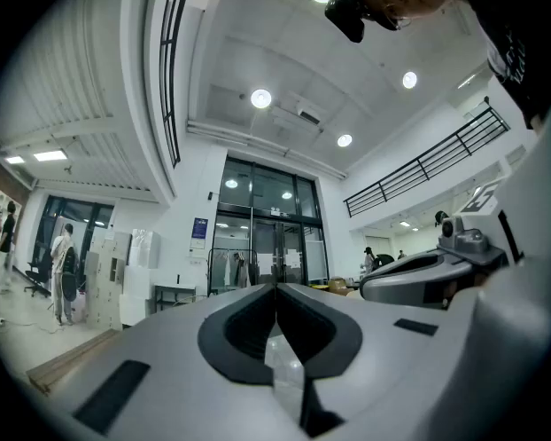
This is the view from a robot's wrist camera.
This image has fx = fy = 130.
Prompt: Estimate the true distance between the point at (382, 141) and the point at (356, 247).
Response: About 14.3 ft.

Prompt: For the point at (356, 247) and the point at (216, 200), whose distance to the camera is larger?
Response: The point at (356, 247).

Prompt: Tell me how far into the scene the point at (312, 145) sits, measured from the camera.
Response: About 15.3 ft.

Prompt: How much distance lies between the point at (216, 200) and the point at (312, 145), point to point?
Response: About 13.4 ft.

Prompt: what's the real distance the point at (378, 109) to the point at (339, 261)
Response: About 17.6 ft.

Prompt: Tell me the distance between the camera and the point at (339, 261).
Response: About 13.8 ft.

